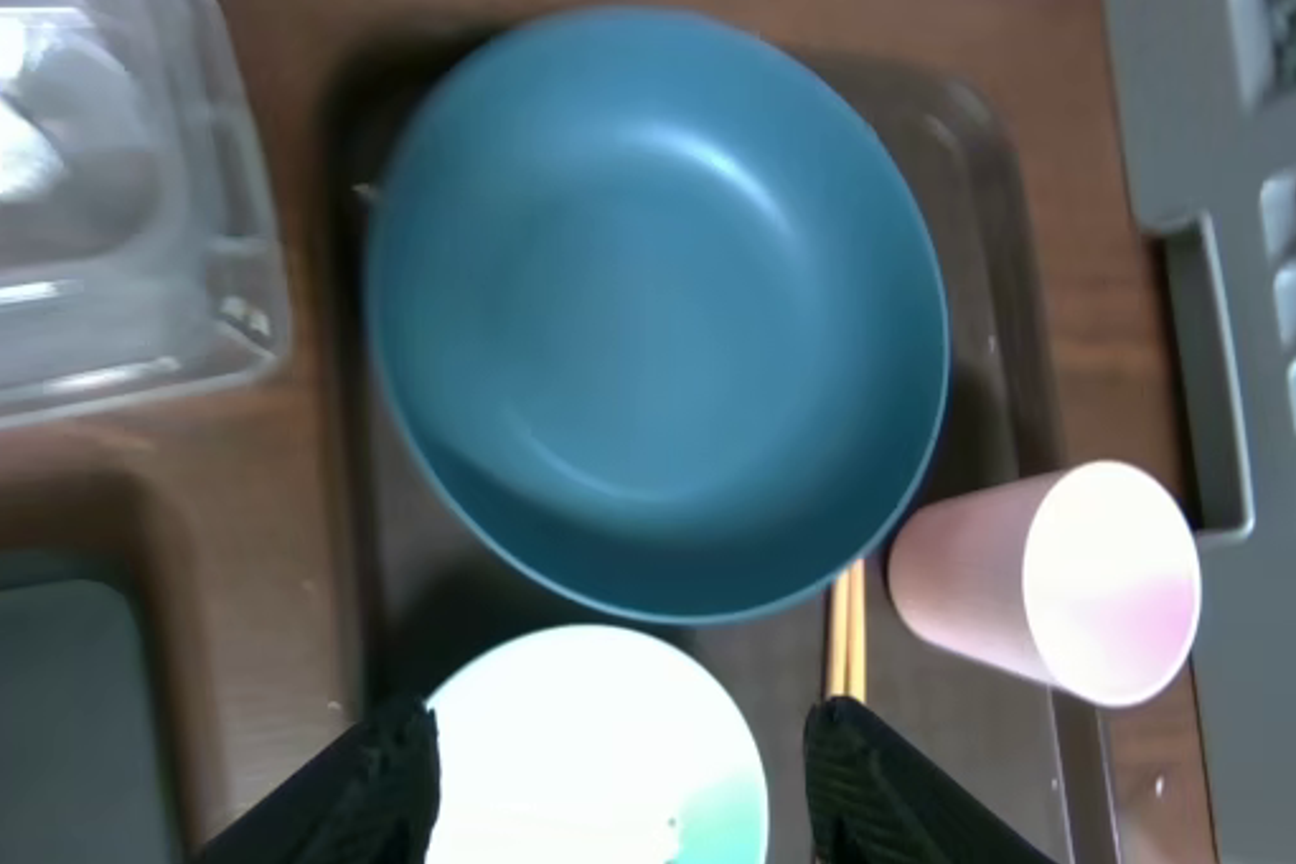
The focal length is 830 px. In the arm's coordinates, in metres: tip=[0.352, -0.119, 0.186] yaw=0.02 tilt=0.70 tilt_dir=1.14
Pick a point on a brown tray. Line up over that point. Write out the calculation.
Brown tray: at (440, 600)
Where the gripper would land: (416, 634)
Gap right in the picture ≈ 0.007 m
Gap up in the picture ≈ 0.011 m
Picture right, in the arm's axes = (cos(yaw), sin(yaw)) = (cos(0.02), sin(0.02)) = (1.000, 0.020)
Picture up, in the arm's axes = (-sin(yaw), cos(yaw)) = (-0.020, 1.000)
Move = gap right · picture right + gap up · picture up = 0.007 · (1.000, 0.020) + 0.011 · (-0.020, 1.000) = (0.007, 0.011) m
Target = tip + move = (0.352, -0.119) + (0.007, 0.011) = (0.359, -0.108) m
Length of the move = √(0.007² + 0.011²) = 0.013 m
Lined up before the move (within 0.02 m)? 0.013 < 0.02, so yes
